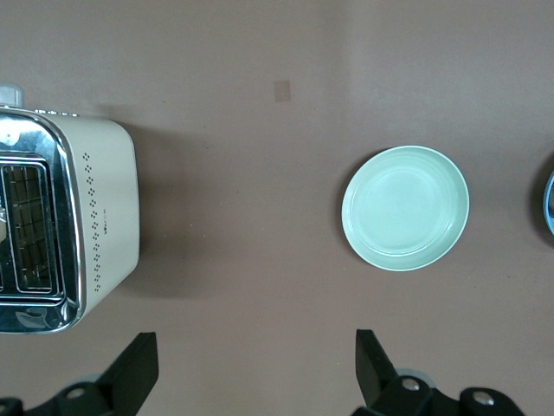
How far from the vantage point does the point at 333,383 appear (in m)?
0.61

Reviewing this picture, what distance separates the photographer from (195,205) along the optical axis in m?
0.53

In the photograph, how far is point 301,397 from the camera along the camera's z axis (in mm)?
615

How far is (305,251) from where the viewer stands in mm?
553

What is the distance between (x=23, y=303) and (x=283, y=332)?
1.240 feet

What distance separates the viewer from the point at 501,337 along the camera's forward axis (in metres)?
0.59

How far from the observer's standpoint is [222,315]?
57.5 centimetres

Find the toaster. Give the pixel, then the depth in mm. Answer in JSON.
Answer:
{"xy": [61, 221], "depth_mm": 351}

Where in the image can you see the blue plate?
(549, 195)

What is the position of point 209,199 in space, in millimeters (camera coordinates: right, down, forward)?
(-111, -19, 532)

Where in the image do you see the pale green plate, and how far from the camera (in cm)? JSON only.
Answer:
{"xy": [405, 208], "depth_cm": 53.2}

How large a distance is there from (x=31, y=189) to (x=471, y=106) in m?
0.60

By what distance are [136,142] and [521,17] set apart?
594mm

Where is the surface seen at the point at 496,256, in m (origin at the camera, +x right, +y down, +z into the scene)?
(0.365, 0.076, 0.560)

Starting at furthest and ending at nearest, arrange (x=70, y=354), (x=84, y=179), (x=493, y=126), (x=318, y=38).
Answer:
(x=70, y=354) > (x=493, y=126) > (x=318, y=38) > (x=84, y=179)

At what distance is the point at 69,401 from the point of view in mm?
99

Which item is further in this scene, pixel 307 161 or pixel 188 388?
pixel 188 388

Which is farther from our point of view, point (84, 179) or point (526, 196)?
point (526, 196)

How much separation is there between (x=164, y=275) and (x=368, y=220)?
1.138ft

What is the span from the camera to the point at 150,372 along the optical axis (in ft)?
0.47
